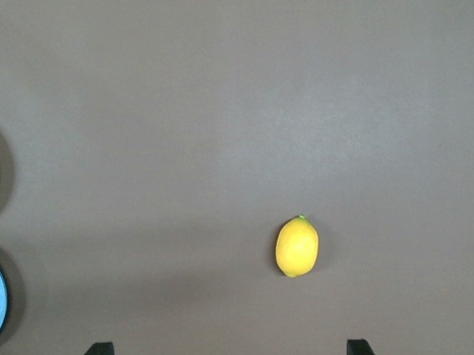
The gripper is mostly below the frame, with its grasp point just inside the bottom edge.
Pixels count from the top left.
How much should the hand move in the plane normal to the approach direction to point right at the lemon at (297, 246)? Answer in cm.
right: 7.3; down: 5.2
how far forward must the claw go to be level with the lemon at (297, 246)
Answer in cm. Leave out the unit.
41.2
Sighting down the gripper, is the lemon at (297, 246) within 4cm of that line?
No
